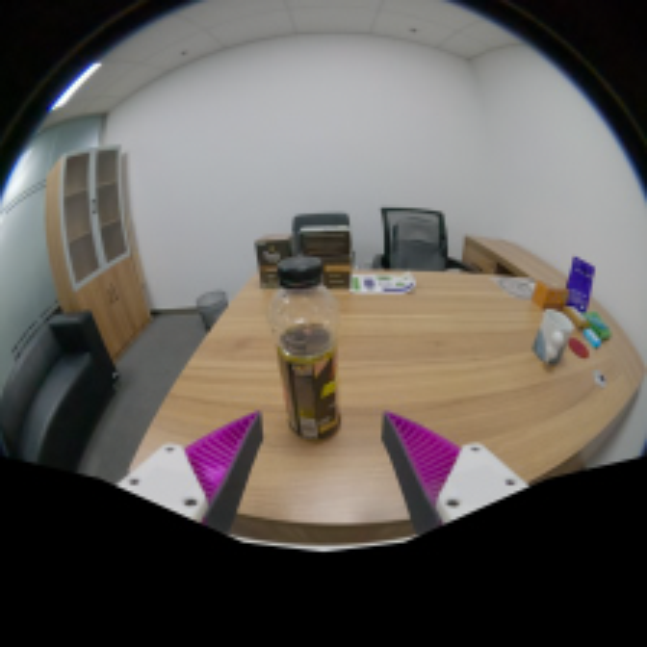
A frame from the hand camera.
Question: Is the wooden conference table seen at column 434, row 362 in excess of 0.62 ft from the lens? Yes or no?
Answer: yes

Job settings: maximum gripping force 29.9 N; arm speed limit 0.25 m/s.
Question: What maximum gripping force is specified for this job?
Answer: 29.9 N

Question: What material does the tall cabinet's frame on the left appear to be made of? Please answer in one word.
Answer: Wood

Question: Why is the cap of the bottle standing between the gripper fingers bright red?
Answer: The cap of that bottle is black, not bright red.

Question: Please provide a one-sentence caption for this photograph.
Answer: A gripper faces a bottle standing on a desk in an office with plain white walls.

